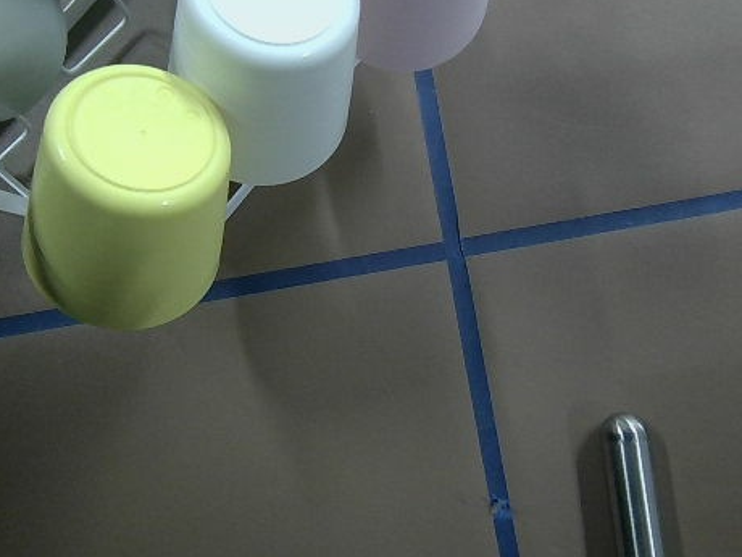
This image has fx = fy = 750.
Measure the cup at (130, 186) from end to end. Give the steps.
True span: about 9.8 cm
Endpoints: (107, 327), (151, 67)
Span in pixels = sqrt((151 - 107)^2 + (327 - 67)^2) = 264 px
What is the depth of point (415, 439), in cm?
38.3
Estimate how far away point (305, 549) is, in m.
0.379
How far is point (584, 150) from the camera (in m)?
0.393
